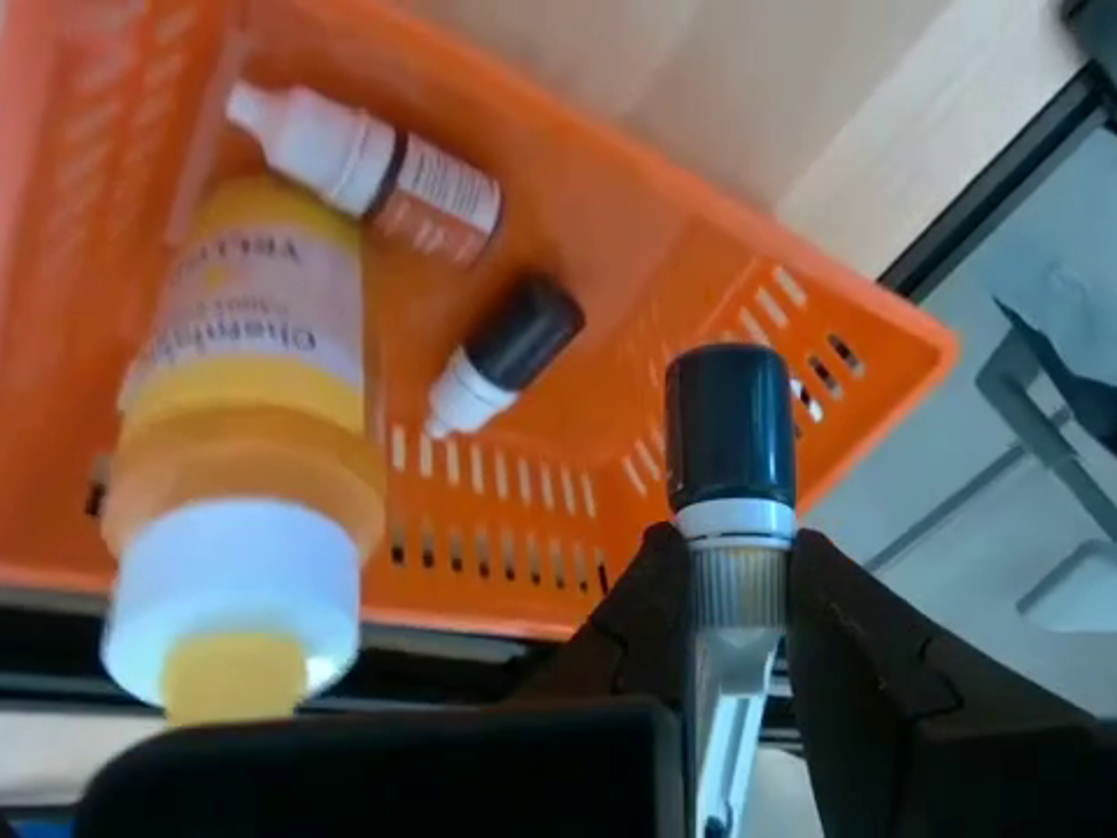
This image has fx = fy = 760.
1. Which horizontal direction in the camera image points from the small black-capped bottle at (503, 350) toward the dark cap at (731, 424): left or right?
right
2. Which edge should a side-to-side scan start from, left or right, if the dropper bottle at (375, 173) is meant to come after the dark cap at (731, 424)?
right
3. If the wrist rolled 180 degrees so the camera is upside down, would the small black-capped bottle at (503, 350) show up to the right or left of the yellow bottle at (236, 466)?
left
